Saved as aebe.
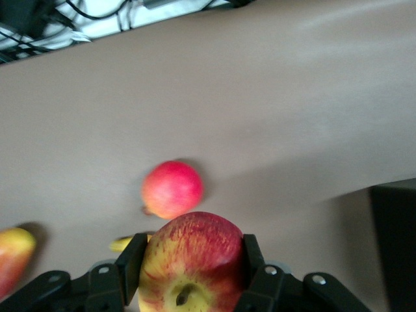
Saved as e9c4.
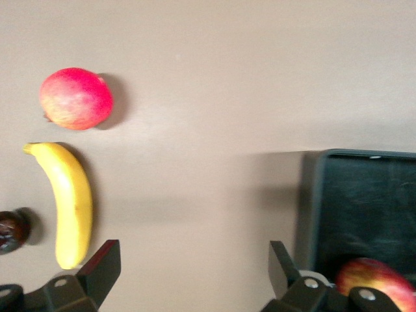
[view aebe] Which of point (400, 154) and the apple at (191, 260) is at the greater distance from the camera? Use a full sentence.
In terms of distance to the camera, between point (400, 154) and the apple at (191, 260) the larger belongs to point (400, 154).
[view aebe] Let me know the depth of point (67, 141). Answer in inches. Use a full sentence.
The depth of point (67, 141) is 14.5 in.
